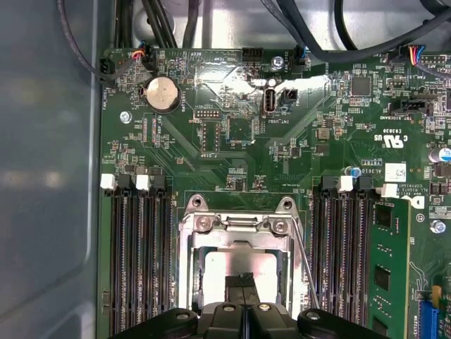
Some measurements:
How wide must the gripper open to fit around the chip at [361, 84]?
0.011 m.
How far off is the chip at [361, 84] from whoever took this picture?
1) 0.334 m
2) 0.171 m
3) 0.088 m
2) 0.171 m
